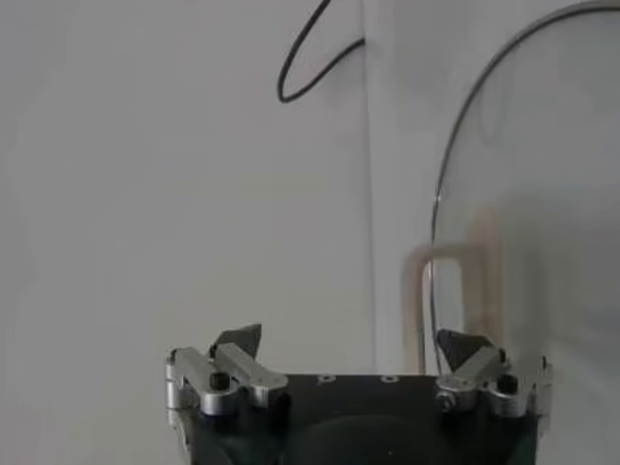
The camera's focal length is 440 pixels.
From the look of it, the spot at (193, 83) is 57 cm from the camera.
The distance from the camera to the spot at (365, 76) is 58 cm.
Between the spot at (202, 146) and the spot at (392, 51), the one closer to the camera is the spot at (392, 51).
The distance from the camera to the spot at (541, 187) is 20 cm.
Measured point to point, the spot at (392, 51) and the spot at (541, 187) are 30 cm apart.
The 3D distance between the spot at (24, 215) and the spot at (404, 64) comes to 48 cm.
The z-distance from the camera to the spot at (404, 64) is 41 cm.
Along the camera's viewing axis, the spot at (24, 215) is 55 cm out.
